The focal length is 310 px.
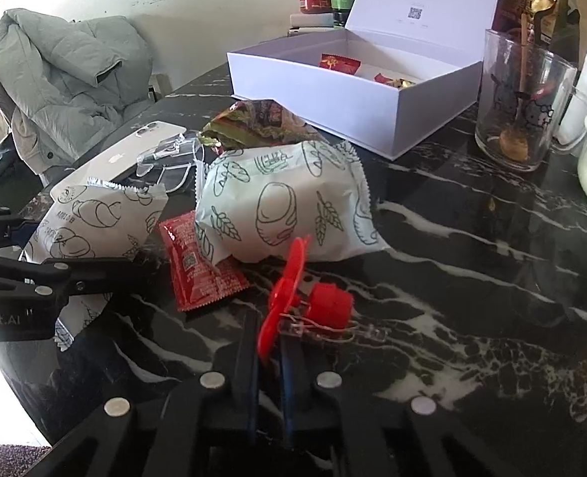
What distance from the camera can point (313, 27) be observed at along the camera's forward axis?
0.542 meters

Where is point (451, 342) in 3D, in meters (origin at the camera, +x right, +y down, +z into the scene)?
(0.076, 0.049, 0.127)

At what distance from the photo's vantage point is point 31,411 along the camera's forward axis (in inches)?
3.99

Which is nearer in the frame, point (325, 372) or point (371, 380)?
point (325, 372)

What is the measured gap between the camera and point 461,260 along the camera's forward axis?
0.524 ft

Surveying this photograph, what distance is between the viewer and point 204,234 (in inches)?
5.48

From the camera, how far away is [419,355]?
0.411ft

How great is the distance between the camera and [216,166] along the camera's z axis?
0.169 m

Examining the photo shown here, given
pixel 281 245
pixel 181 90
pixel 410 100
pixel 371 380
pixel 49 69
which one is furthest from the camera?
pixel 49 69

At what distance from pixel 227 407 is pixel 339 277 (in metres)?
0.099

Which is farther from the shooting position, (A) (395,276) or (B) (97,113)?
(B) (97,113)

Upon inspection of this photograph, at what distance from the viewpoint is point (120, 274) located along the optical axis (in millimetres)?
139

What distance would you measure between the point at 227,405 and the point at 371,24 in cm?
48.9

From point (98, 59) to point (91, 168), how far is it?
61.8 centimetres

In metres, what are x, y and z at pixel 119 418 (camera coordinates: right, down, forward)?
(-0.042, 0.045, 0.057)

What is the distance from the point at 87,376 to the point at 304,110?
10.62 inches

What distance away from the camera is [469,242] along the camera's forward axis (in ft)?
0.550

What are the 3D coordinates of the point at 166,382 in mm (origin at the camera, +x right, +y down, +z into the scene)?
(-57, 67, 122)

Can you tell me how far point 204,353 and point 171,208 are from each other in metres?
0.115

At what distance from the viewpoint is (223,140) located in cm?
17.7

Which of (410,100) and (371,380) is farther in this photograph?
(410,100)

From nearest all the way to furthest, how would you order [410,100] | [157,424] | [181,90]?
[157,424]
[410,100]
[181,90]

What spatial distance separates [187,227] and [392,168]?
0.501 ft
